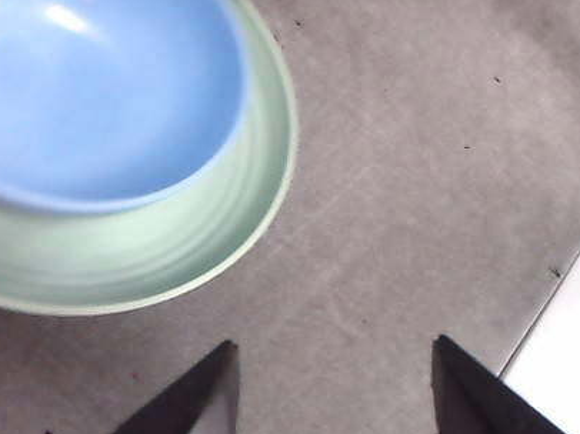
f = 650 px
In the gripper's forward direction, the gap from the tips to the bowl at (49, 36) measures 0.188 m.
Along the gripper's pointing direction, the plate at (143, 260) lies ahead of the fingertips by 0.148 m.
Lining the jaws up with the bowl at (49, 36) requires a translation of 0.128 m to the left and 0.039 m up.
For alignment with the plate at (143, 260), the direction of travel is left.
